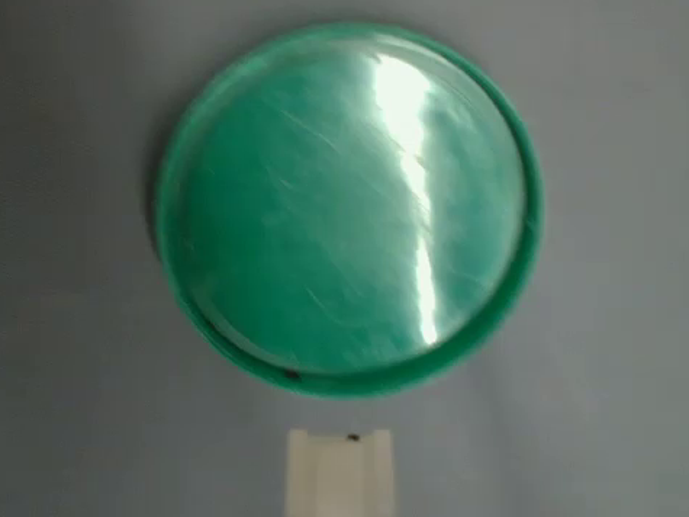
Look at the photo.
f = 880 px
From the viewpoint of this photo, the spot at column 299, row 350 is 0.211 m away.
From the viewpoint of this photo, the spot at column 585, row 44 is 0.201 m away.
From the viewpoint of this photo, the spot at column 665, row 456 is 0.239 m away.
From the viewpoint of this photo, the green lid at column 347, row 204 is 0.200 m away.
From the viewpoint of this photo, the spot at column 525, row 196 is 0.205 m away.
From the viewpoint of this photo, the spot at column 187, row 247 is 0.201 m away.
